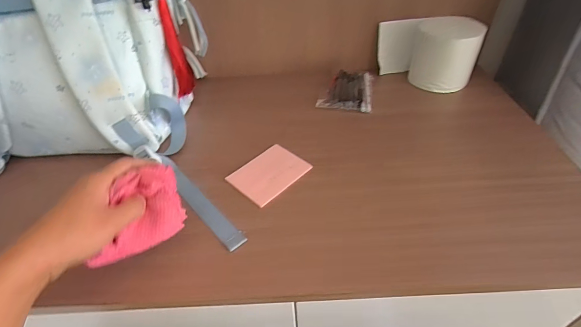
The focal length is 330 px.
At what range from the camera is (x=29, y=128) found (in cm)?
47.1

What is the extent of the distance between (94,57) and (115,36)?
39 mm

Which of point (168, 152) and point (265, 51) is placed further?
point (265, 51)

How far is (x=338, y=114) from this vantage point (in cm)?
57.5

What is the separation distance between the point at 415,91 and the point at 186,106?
43.2cm

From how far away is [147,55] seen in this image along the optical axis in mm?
448

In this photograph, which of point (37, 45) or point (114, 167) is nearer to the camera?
point (114, 167)

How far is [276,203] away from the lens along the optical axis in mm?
446

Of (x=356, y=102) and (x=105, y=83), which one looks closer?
(x=105, y=83)

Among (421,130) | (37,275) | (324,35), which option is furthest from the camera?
(324,35)

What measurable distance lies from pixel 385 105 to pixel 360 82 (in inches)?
2.63

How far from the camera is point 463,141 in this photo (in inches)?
19.92

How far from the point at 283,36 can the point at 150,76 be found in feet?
0.99

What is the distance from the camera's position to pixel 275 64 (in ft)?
2.28

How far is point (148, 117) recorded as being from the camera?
0.47 metres

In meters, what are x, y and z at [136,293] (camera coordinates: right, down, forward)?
(-0.169, 0.142, 0.363)

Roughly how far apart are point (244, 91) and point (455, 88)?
40.1 centimetres

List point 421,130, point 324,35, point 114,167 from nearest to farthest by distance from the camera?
point 114,167, point 421,130, point 324,35

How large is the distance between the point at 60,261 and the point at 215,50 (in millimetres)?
509

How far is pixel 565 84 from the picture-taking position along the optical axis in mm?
548

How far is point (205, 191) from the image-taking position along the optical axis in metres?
0.46

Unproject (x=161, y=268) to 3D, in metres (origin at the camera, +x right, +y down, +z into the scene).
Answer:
(-0.149, 0.122, 0.384)

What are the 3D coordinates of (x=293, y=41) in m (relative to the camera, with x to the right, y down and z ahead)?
(0.006, -0.245, 0.667)
